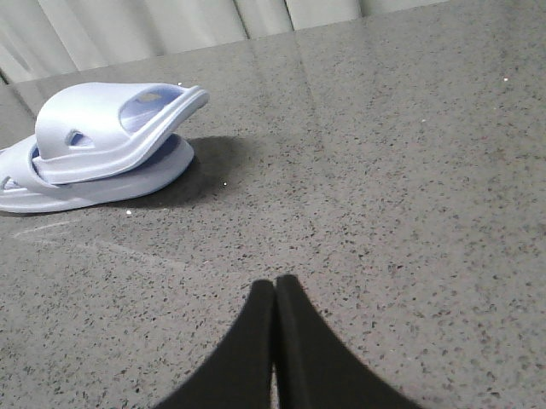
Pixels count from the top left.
**Question:** whats closer to the camera pixel (514, 14) or pixel (258, 165)
Answer in JSON.
**Answer:** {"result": "pixel (258, 165)"}

**Question:** Order pixel (500, 158) and pixel (253, 184) by distance to the camera: which is closest? Answer in JSON.
**Answer:** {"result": "pixel (500, 158)"}

**Question:** Pixel (107, 48): how much farther than pixel (298, 380) (millimeters)? Roughly is fine. Answer in JSON.
**Answer:** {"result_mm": 664}

**Question:** Compute the depth of pixel (473, 286) in camera coordinates. [millimeters] Roughly is fine. Answer in JSON.
**Answer:** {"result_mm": 206}

**Question:** Now find how far pixel (514, 14) is from pixel (107, 48). [millimeters] Roughly is fine. Answer in JSON.
**Answer:** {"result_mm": 621}

